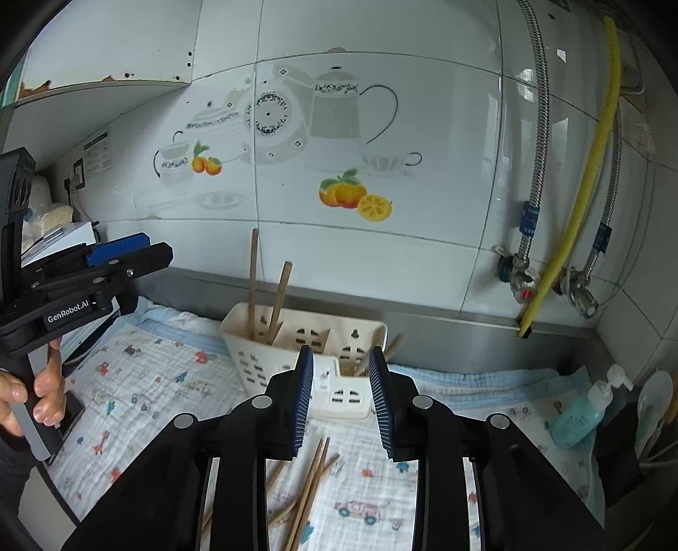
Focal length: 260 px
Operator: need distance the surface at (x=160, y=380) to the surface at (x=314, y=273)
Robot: 13.2 inches
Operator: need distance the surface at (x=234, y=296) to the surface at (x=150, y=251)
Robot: 12.0 inches
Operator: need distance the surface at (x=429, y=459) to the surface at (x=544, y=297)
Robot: 16.5 inches
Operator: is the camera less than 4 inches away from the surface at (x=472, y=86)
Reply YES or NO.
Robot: NO
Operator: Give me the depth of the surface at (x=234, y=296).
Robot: 17.2 inches
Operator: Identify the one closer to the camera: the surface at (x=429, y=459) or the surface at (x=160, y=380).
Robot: The surface at (x=429, y=459)
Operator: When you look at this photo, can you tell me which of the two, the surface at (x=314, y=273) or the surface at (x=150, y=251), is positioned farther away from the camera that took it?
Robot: The surface at (x=314, y=273)
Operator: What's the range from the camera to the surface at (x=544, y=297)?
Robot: 12.9 inches
